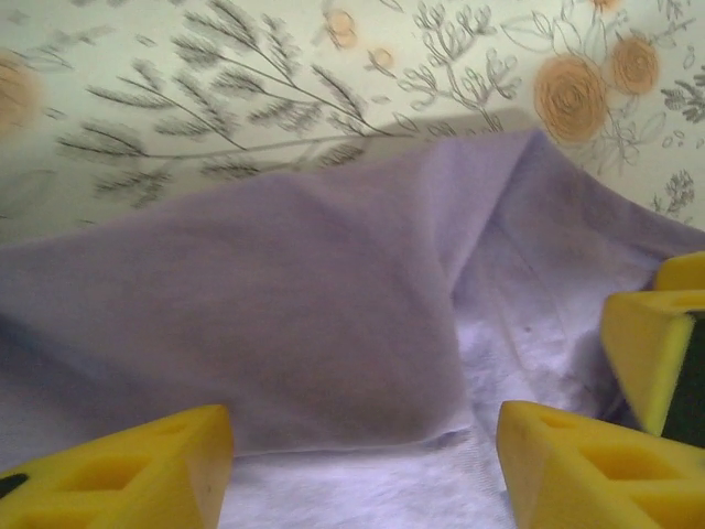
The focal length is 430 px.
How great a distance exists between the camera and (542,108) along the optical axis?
0.186 metres

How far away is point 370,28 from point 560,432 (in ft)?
0.501

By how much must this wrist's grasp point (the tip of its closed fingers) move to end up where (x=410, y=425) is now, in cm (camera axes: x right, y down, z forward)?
(1.4, 1.2, 2.9)

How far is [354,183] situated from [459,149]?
0.041 meters

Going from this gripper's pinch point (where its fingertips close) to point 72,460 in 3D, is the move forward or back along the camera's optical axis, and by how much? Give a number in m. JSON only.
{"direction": "back", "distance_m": 0.025}

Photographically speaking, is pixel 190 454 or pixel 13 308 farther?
pixel 13 308

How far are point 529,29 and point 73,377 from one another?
21.4 cm

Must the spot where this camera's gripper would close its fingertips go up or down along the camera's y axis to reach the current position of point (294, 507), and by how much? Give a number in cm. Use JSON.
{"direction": "down", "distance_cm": 3.4}

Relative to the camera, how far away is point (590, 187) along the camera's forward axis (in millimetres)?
189

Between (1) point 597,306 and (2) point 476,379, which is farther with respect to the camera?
(1) point 597,306

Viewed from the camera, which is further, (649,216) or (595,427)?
(649,216)

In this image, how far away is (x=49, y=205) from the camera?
13.6 centimetres

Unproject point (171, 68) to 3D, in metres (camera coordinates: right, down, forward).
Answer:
(-0.063, -0.067, 0.144)

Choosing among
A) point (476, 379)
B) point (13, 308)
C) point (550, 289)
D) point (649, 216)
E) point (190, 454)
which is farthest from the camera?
point (649, 216)

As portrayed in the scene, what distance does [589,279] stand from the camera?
6.96 inches

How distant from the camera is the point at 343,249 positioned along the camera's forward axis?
5.05 inches

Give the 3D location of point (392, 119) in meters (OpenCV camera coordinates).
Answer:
(0.014, -0.057, 0.167)

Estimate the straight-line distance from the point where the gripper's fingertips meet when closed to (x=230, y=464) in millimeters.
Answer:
32

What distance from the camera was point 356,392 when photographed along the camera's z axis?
0.123 m

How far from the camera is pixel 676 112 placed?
0.683 feet

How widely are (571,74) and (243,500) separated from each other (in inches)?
8.25

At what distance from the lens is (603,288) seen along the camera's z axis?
17.8 centimetres

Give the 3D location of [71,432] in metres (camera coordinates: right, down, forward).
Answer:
(-0.081, 0.048, 0.121)

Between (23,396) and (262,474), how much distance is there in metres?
0.070

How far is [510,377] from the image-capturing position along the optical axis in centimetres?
14.9

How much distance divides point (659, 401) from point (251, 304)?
0.363 feet

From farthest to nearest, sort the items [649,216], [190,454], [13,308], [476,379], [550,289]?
1. [649,216]
2. [550,289]
3. [476,379]
4. [13,308]
5. [190,454]
